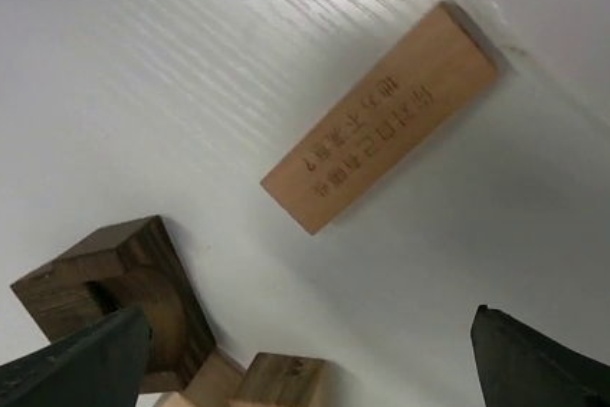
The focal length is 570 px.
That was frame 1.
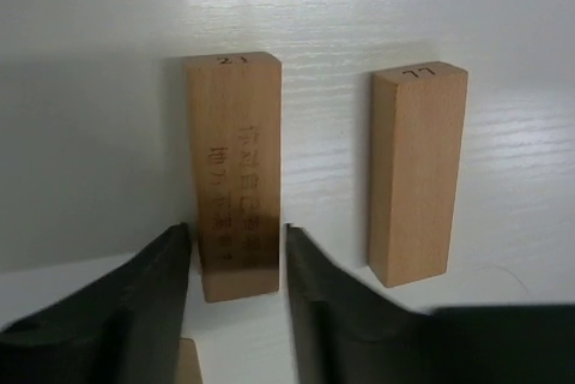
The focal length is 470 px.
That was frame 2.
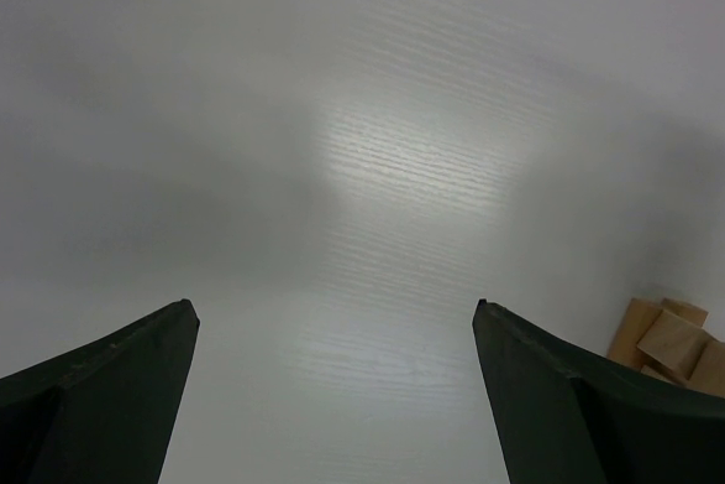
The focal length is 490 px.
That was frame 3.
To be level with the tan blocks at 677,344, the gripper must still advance 6 cm.
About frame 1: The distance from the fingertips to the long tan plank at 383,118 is 6 cm.
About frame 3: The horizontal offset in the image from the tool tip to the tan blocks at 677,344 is 20 cm to the right.
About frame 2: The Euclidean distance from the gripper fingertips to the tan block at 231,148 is 3 cm.
